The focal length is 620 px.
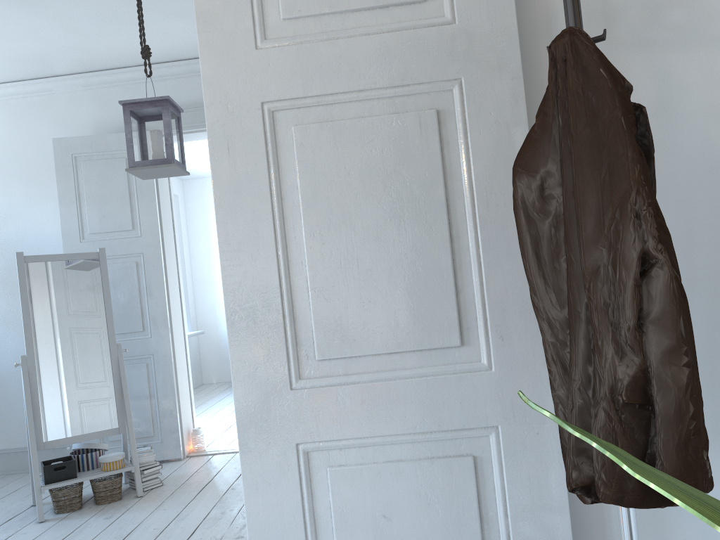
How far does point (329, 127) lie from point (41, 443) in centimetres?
307

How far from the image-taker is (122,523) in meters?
3.21

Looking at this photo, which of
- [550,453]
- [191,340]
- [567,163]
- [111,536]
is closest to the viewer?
[567,163]

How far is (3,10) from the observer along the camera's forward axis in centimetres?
345

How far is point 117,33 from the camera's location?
388cm

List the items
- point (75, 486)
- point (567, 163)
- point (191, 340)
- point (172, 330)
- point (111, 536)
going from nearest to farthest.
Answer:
point (567, 163), point (111, 536), point (75, 486), point (172, 330), point (191, 340)

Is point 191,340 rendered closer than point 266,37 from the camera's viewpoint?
No

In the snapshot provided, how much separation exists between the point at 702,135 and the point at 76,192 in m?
4.08

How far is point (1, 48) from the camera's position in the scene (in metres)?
3.92

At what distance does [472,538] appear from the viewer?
50.2 inches

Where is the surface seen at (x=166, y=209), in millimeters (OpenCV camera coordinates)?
(-1429, -535, 4617)

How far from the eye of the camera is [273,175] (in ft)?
4.29

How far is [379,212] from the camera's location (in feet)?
4.24

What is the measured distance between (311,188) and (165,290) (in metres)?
3.38

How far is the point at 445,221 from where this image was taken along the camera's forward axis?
128 centimetres

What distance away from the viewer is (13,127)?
4577 mm

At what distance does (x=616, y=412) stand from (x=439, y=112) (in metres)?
0.71

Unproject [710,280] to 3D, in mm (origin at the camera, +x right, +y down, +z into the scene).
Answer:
(749, -1, 1333)

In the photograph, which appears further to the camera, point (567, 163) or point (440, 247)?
point (440, 247)

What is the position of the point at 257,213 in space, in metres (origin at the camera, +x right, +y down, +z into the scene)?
(-0.21, -0.14, 1.31)

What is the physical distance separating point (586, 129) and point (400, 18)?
558 millimetres

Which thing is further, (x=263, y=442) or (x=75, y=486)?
(x=75, y=486)

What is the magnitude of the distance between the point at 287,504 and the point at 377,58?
95cm
